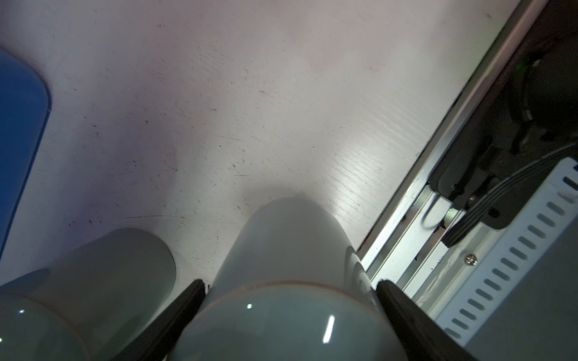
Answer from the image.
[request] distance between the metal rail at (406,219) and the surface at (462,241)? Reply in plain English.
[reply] Straight-line distance, the metal rail at (406,219) to the surface at (462,241): 0.050 m.
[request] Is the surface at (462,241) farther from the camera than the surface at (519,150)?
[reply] yes
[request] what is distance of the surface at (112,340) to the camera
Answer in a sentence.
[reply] The camera sees the surface at (112,340) at a depth of 0.121 m.
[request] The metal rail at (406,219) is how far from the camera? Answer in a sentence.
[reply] Along the camera's viewing axis, the metal rail at (406,219) is 0.173 m out.
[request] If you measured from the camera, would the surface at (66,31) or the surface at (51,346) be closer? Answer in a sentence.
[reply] Depth-wise, of the surface at (66,31) and the surface at (51,346), the nearer is the surface at (51,346).
